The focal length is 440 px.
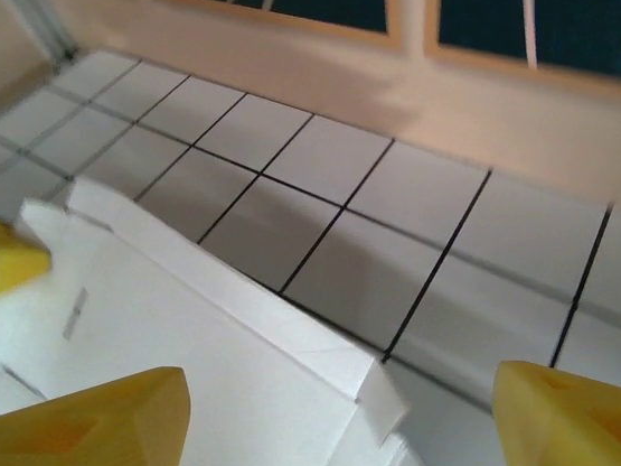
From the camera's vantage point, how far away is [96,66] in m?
0.634

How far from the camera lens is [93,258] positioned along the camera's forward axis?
0.990ft

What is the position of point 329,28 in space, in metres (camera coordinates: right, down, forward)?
(0.017, -0.181, 0.386)

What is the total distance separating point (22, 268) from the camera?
0.962ft

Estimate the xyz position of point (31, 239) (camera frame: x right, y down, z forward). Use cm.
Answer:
(-18.9, 0.4, 30.7)

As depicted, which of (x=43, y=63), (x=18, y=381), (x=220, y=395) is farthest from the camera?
(x=43, y=63)

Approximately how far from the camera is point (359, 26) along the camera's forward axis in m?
0.364

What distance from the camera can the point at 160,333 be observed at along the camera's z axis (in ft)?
0.934

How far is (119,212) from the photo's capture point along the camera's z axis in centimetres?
29.4

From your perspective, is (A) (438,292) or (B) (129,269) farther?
(A) (438,292)

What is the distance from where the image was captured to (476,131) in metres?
0.374

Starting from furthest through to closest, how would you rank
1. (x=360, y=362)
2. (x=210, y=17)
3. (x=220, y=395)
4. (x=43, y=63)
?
(x=43, y=63), (x=210, y=17), (x=220, y=395), (x=360, y=362)

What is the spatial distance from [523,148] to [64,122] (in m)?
0.538

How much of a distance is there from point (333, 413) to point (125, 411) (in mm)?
184

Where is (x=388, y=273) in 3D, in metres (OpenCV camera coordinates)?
(0.063, 0.033, 0.354)

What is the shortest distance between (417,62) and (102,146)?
0.373 meters

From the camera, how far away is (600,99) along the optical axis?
290mm

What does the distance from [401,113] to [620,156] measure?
0.182 metres

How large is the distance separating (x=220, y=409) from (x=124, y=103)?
441 millimetres

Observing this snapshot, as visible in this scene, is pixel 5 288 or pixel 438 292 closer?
pixel 5 288

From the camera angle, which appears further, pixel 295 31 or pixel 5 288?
pixel 295 31

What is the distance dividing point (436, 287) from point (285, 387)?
15.0 cm

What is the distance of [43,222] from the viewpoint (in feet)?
1.000
